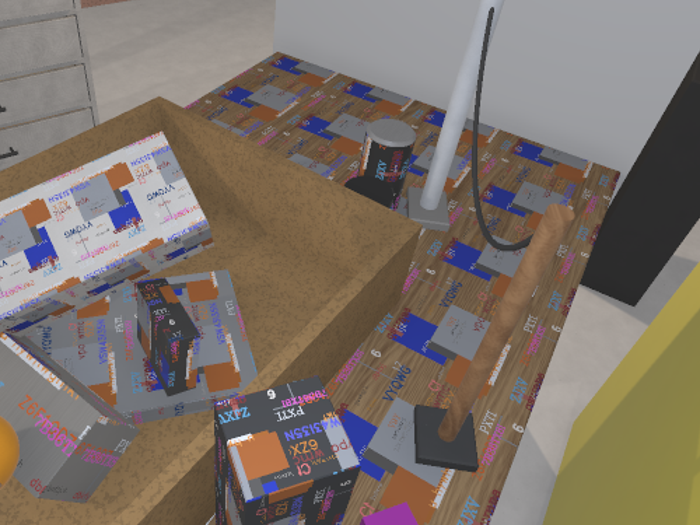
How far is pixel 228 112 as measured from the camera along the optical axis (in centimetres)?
99.0

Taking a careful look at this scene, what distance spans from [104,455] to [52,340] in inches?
6.27

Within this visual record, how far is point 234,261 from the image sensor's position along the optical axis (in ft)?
2.386

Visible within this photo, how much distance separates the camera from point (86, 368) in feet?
1.810

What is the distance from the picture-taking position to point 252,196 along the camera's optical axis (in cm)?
75.1

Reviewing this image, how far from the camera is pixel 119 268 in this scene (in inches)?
18.97

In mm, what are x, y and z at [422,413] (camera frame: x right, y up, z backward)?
(70, -151, -596)

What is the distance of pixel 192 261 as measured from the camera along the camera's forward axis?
0.716 metres

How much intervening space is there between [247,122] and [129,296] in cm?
44.8

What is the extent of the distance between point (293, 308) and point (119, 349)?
20.3cm

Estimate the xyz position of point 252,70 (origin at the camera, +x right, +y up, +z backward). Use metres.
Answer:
(-0.189, 0.369, -1.114)

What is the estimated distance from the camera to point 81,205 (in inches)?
18.75

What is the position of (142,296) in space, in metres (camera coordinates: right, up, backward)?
(-0.198, -0.032, -0.538)

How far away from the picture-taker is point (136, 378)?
1.817ft

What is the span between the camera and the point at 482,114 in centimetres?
107.2
